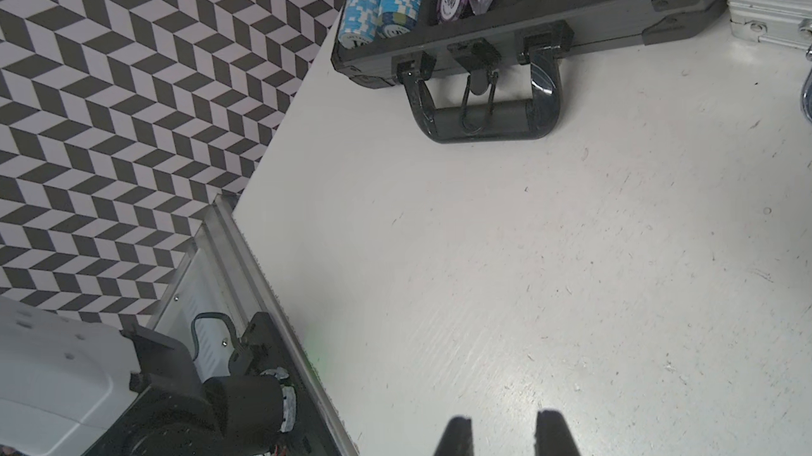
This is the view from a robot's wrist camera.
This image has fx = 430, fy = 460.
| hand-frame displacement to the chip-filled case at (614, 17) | 3.5 inches right, 2.2 inches up, 8.5 inches forward |
